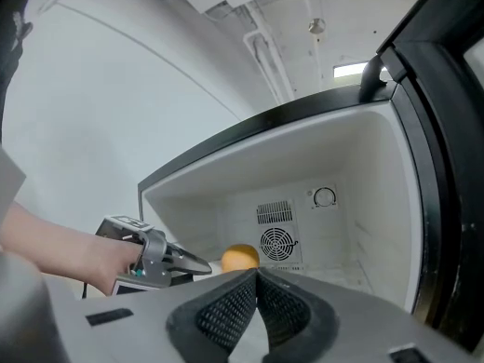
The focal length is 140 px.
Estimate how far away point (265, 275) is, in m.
0.090
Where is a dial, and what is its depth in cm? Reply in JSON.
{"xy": [324, 197], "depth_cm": 26.9}
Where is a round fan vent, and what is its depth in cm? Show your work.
Position in the image: (278, 243)
Edges: (264, 232), (289, 256)
Size in pixels = sqrt((289 - 264)**2 + (256 - 232)**2) = 35 px
Physical size ~ 8.0 cm
Depth = focal length * physical size / size in pixels = 140 * 8.0 / 35 = 32.0 cm
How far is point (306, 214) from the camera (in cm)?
28.6
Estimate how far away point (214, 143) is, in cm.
13.5
